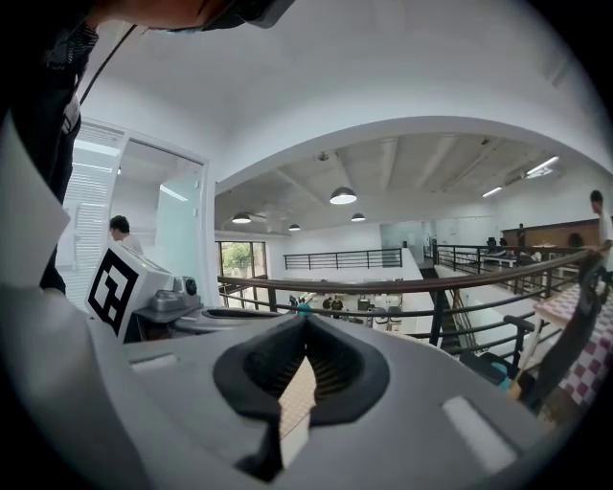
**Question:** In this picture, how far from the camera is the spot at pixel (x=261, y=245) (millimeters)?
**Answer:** Roughly 7604 millimeters from the viewpoint.

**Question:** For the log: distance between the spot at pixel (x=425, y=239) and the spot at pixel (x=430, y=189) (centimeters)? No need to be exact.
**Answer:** It's about 255 centimeters.

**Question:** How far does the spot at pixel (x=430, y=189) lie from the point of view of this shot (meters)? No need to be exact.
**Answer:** Maybe 5.44 meters.

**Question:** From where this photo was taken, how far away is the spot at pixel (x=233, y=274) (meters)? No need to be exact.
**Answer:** Around 6.17 meters.

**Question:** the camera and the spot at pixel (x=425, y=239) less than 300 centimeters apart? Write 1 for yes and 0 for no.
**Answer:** 0

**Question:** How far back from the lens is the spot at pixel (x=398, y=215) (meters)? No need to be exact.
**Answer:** Roughly 6.21 meters from the viewpoint.

